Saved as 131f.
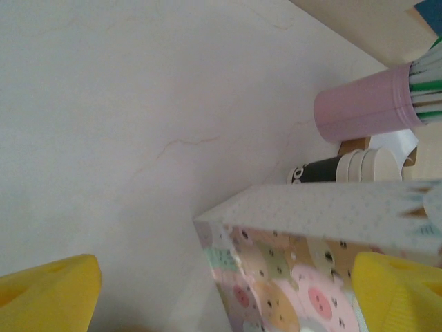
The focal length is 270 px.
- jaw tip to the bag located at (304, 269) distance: 6 inches
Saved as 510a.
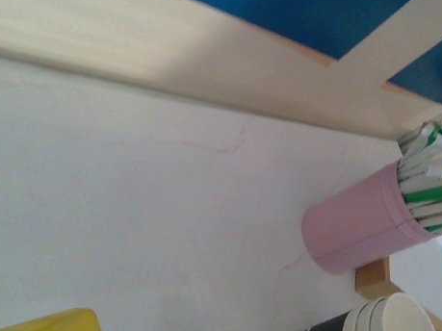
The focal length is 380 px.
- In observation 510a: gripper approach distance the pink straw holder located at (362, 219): 13 inches
